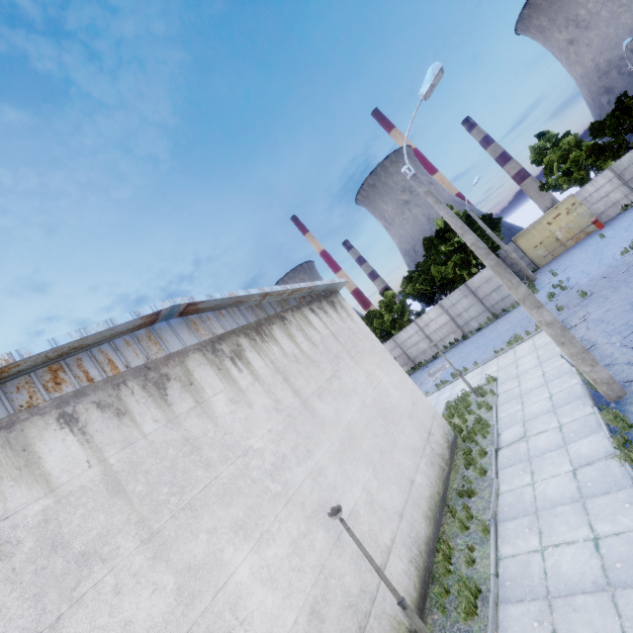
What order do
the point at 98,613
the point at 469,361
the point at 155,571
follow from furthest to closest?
the point at 469,361 → the point at 155,571 → the point at 98,613

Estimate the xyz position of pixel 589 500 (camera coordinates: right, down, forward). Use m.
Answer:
(5.77, 3.89, 6.68)

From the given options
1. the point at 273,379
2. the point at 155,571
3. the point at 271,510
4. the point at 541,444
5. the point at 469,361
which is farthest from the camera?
the point at 469,361

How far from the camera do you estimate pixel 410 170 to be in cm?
989

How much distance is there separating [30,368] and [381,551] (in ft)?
26.3

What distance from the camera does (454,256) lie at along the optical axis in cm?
2869

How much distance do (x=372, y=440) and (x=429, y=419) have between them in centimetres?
405

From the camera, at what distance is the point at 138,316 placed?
20.9 ft

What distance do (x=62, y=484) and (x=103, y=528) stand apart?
879 millimetres

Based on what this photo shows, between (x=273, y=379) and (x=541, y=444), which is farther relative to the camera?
(x=541, y=444)

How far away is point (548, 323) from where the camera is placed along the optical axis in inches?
354

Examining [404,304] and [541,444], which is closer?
[541,444]

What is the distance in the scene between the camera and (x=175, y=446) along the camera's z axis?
591 cm

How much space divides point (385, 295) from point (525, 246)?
14.5 metres

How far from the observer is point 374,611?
641 cm

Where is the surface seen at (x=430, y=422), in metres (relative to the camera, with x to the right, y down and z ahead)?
(4.47, 4.16, 12.39)

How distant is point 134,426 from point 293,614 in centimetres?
429

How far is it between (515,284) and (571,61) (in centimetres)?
11056

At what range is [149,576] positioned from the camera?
15.1ft

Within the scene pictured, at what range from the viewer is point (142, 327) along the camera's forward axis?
6918 mm

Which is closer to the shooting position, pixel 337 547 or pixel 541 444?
pixel 337 547

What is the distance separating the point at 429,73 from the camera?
893 centimetres

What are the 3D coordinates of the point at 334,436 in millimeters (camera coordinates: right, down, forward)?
(501, 3290, 8664)
